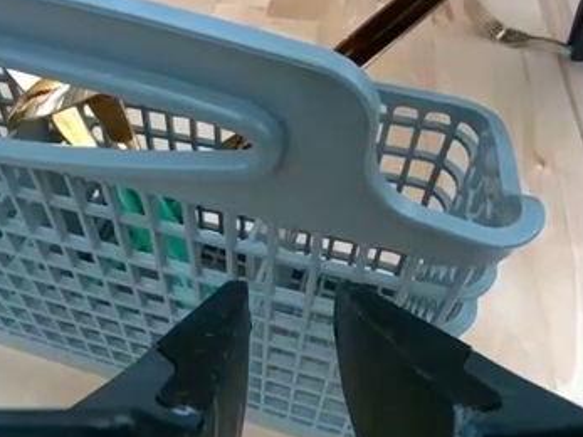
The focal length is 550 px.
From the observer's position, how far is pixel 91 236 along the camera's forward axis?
0.551 feet

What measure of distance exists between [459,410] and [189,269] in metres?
0.12

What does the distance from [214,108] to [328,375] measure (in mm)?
121

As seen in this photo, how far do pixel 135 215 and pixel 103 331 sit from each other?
0.281ft

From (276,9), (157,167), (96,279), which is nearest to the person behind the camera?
(157,167)

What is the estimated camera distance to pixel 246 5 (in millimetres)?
482

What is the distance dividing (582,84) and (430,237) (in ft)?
1.23

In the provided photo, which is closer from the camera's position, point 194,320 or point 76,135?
point 194,320

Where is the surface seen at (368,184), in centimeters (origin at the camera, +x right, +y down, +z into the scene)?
(1.5, -0.7, 11.3)

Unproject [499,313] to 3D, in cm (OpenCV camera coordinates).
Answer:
(10.6, 4.9, 29.4)

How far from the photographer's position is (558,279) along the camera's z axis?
0.31 m

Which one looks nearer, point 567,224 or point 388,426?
point 388,426

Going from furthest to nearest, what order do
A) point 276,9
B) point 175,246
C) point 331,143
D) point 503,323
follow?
1. point 276,9
2. point 503,323
3. point 175,246
4. point 331,143

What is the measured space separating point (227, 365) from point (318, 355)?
117 mm

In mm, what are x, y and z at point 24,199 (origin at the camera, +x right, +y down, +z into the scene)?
(-83, -6, 161)

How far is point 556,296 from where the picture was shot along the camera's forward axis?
0.30 metres

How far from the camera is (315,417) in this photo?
225 mm

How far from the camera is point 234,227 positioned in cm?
14.4

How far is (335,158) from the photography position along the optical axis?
110mm

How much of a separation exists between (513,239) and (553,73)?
0.37 m

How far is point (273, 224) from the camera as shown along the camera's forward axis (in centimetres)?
13.7

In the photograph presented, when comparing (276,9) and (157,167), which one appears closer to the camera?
(157,167)

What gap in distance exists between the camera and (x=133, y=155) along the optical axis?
0.14 meters
